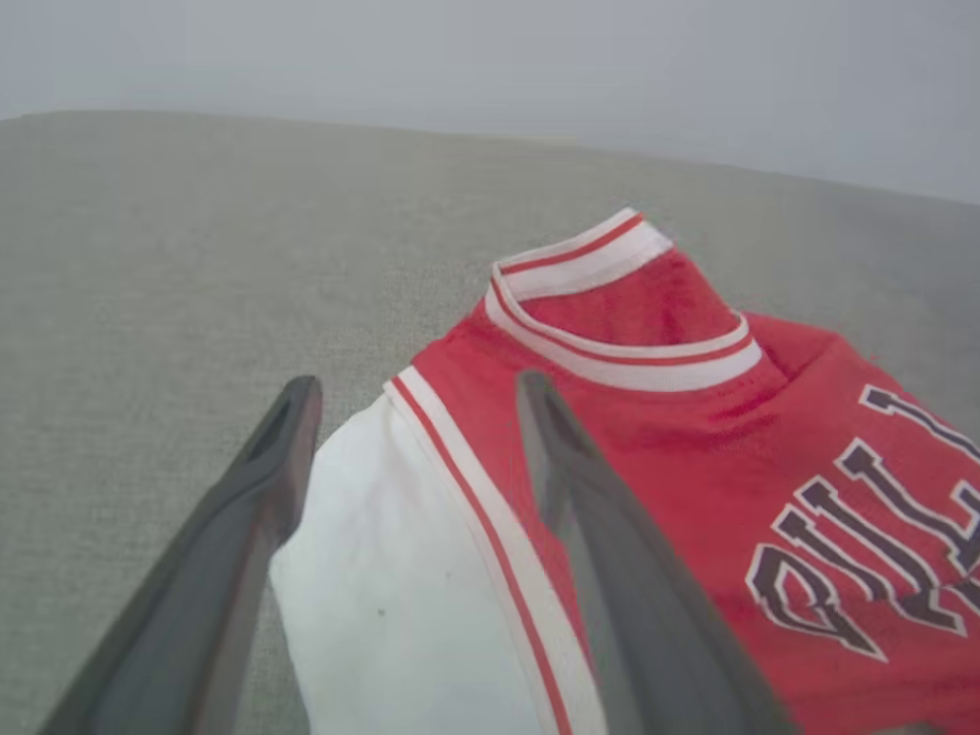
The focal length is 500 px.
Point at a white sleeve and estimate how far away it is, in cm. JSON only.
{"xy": [407, 662], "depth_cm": 17.2}
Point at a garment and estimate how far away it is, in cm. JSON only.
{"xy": [911, 608], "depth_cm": 16.0}
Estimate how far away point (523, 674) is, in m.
0.169
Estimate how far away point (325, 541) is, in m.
0.191
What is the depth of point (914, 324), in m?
0.303
